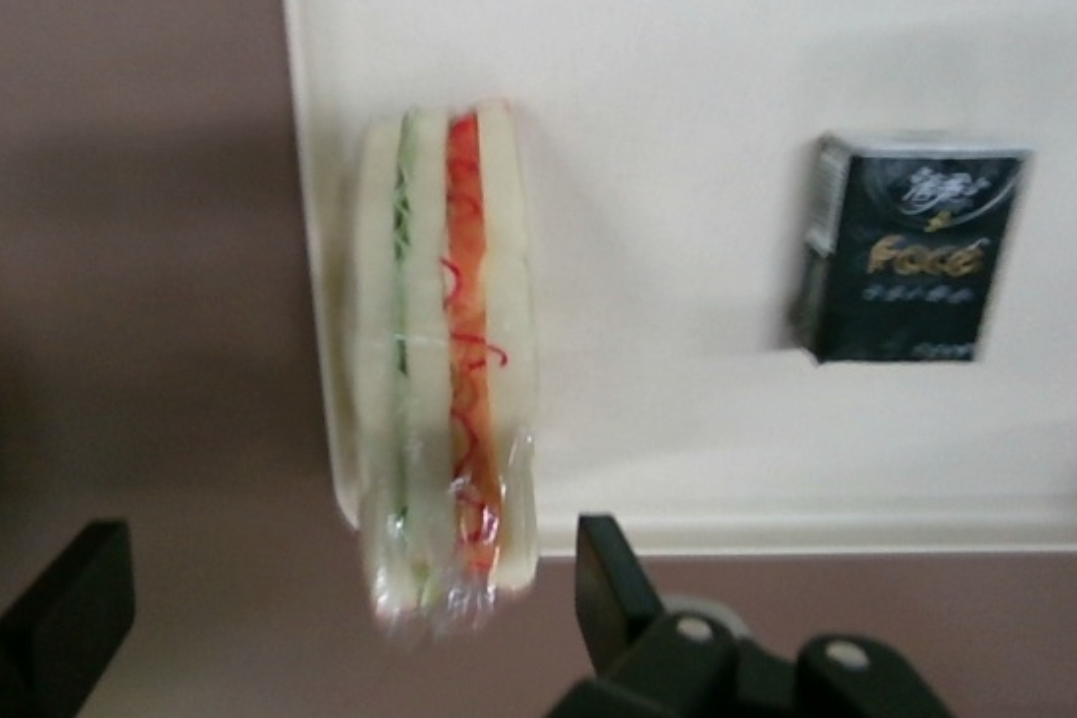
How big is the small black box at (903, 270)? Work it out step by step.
Actual size ≈ 7.2 cm
Edges: (890, 361), (923, 143)
Size in the image = √((923 - 890)² + (361 - 143)²) = 220 px
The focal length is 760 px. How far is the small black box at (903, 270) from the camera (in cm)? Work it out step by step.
Distance from the camera = focal length × actual size / size in the image = 760 × 7.2 / 220 = 24.9 cm
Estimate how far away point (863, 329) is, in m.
0.249
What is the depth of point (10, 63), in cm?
25.2
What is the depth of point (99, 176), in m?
0.265
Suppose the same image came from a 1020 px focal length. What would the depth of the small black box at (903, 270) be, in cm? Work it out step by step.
Distance from the camera = focal length × actual size / size in the image = 1020 × 7.2 / 220 = 33.4 cm
